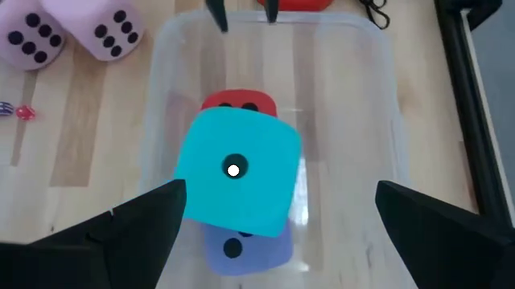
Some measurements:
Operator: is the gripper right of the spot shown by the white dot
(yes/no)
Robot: yes
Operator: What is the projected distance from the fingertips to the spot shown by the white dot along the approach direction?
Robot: In the pointing direction, the distance still to close between the jaws and the spot shown by the white dot is 6 cm.
